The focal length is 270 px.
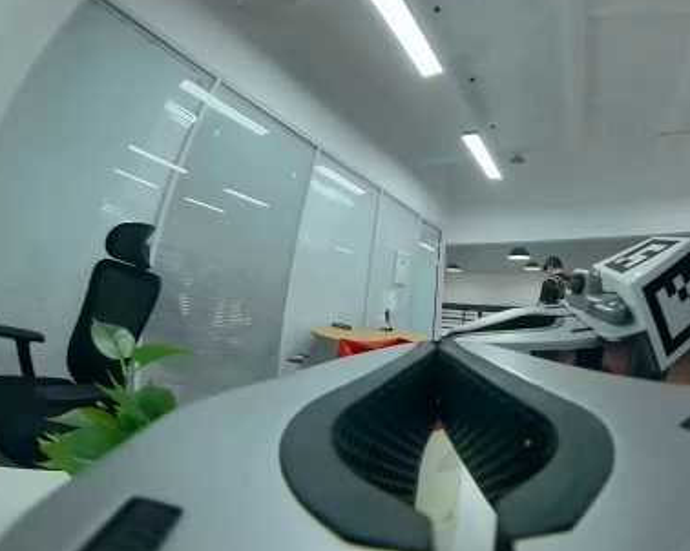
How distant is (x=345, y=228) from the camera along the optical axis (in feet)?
9.532

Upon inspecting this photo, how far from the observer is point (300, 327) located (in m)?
2.559

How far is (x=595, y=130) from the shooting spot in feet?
8.269

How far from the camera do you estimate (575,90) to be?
2.041 m

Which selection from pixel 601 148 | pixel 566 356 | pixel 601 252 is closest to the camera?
pixel 566 356

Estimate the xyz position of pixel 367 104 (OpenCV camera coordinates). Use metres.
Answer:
(0.188, -2.098, 3.016)

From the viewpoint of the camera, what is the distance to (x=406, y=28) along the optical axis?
1366 mm

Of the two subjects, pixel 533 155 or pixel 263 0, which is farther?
pixel 533 155

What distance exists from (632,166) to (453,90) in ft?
12.652

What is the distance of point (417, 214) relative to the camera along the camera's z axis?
4.003 m

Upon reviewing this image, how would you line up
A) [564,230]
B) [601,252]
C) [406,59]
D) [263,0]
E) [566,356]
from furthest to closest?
1. [601,252]
2. [564,230]
3. [406,59]
4. [263,0]
5. [566,356]

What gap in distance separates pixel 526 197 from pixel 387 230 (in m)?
3.013

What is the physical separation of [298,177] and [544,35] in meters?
2.910

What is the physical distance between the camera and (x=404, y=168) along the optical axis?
12.185 ft

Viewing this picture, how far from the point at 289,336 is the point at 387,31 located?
10.036 feet

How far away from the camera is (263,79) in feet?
6.648

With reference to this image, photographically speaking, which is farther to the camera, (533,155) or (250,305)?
(533,155)

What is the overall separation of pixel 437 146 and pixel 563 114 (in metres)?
2.056

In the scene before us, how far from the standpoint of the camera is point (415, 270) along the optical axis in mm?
4004

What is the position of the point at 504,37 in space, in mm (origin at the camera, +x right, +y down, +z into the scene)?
(1506, -2411, 1790)

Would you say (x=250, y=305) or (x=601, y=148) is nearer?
(x=250, y=305)

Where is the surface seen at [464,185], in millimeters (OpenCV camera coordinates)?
(2316, -1747, 4853)

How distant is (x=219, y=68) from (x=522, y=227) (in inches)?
196.14
